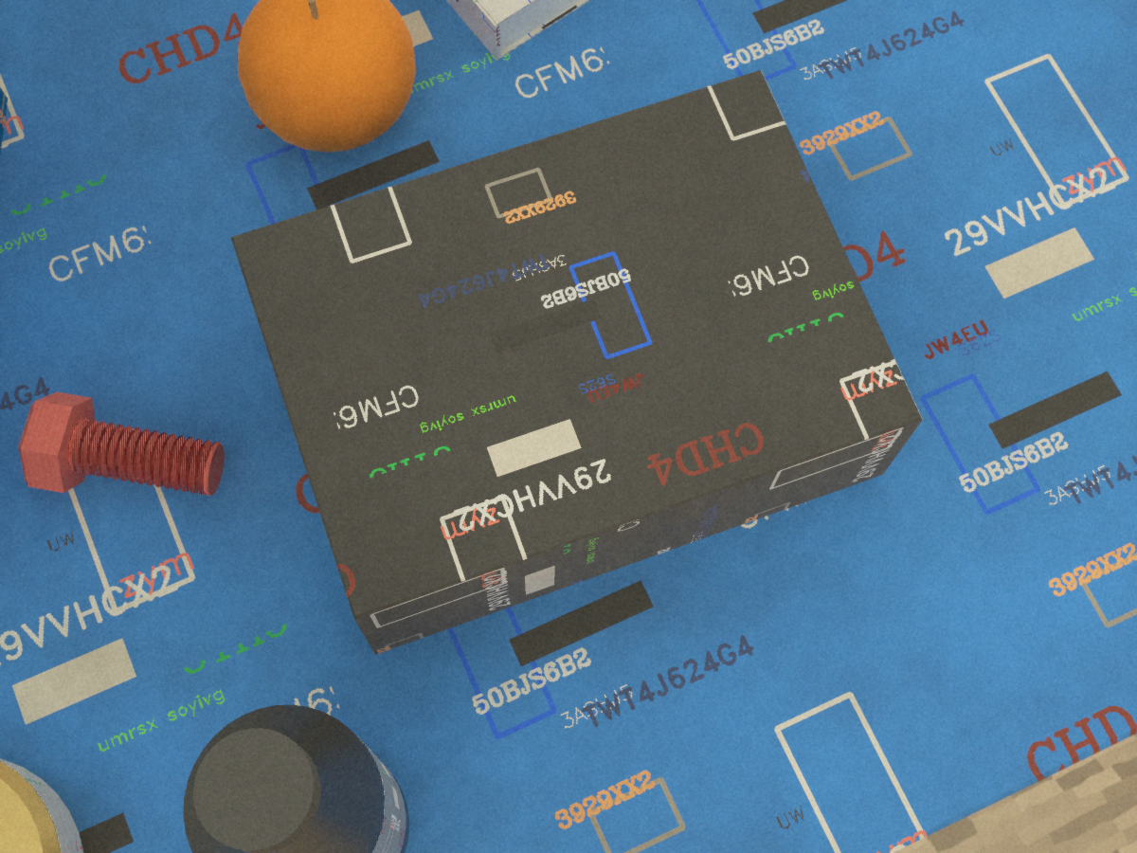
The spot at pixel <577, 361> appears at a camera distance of 49.9 cm.
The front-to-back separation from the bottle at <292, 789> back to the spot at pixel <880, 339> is 12.3 cm.
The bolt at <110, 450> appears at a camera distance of 52.8 cm.
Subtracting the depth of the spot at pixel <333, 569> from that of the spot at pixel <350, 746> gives -12.1 cm.
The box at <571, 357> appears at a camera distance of 49.9 cm.
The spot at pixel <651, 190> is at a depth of 51.9 cm.
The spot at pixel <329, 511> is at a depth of 48.1 cm.
